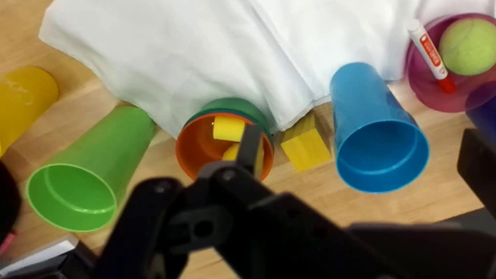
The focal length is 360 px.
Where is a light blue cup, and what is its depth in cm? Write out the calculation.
Location: (363, 97)
Edge pixels: (335, 156), (400, 106)
Apparent size = sqrt((400 - 335)^2 + (156 - 106)^2) = 82 px
Physical size ≈ 8.4 cm
Distance = focal length * physical size / apparent size = 360 * 8.4 / 82 = 36.9 cm
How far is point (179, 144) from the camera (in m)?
0.451
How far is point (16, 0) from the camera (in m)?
0.424
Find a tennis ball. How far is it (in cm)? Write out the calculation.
Location: (471, 46)
Edge pixels: (471, 18), (471, 75)
Apparent size = 75 - 18 = 57 px
Physical size ≈ 6.2 cm
Distance = focal length * physical size / apparent size = 360 * 6.2 / 57 = 39.2 cm
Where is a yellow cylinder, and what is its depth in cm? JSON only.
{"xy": [228, 128], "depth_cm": 44.5}
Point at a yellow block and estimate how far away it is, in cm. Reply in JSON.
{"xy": [304, 146], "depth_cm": 46.0}
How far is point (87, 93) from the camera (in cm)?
47.9
